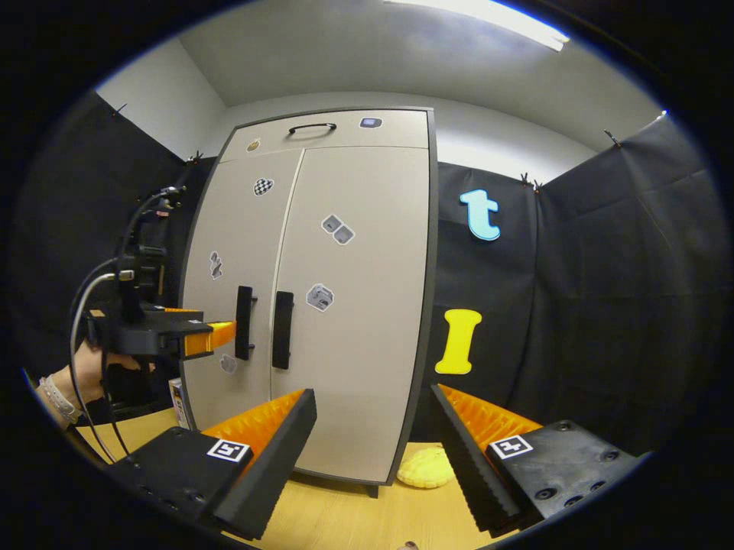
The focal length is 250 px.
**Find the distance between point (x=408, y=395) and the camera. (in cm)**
Roughly 34.3 cm

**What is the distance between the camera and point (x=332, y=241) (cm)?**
Roughly 39.5 cm

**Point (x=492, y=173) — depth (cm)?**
Roughly 99.4 cm

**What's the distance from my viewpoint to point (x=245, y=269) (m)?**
Roughly 0.412 m

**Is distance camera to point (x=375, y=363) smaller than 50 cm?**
Yes

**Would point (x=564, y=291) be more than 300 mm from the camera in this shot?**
Yes

